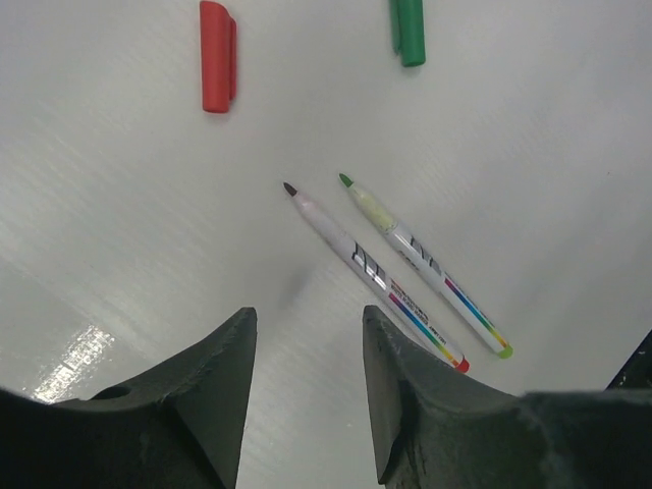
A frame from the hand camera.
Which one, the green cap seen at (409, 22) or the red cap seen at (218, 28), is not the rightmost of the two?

the red cap

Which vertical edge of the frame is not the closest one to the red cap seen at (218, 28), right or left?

right

